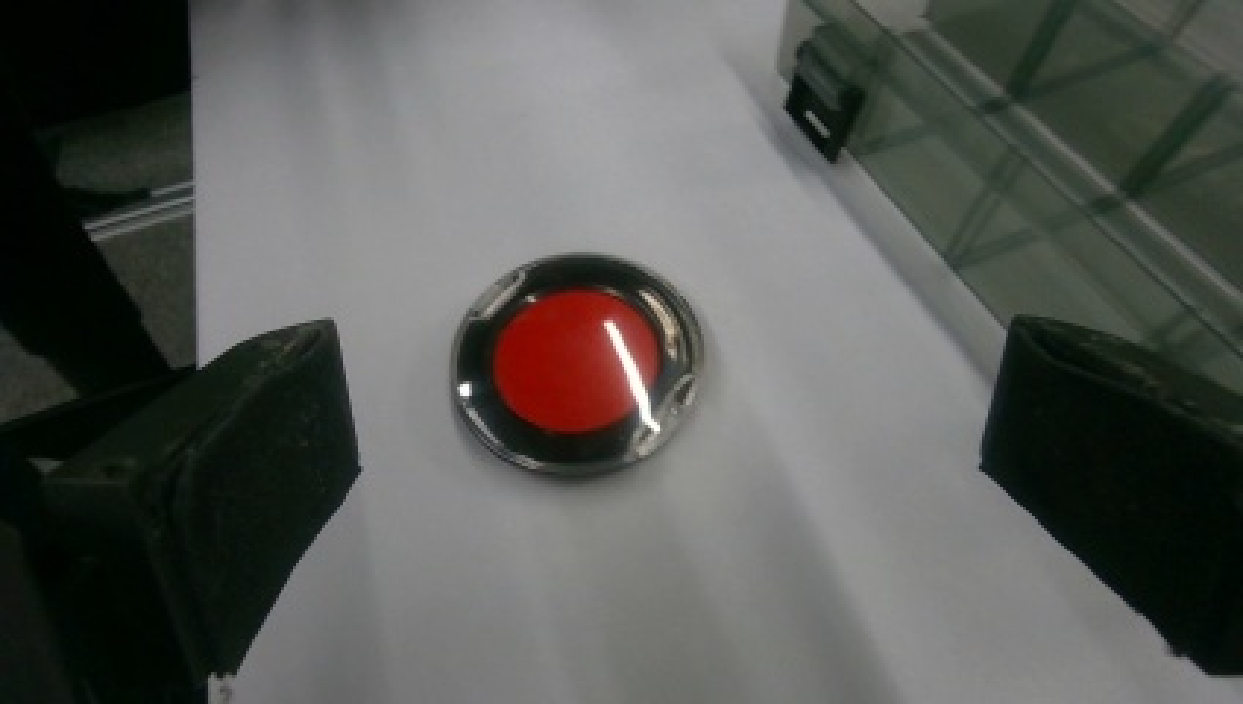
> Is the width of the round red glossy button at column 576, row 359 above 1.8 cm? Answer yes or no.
Yes
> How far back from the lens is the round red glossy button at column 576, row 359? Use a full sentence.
From the lens, the round red glossy button at column 576, row 359 is about 158 mm away.
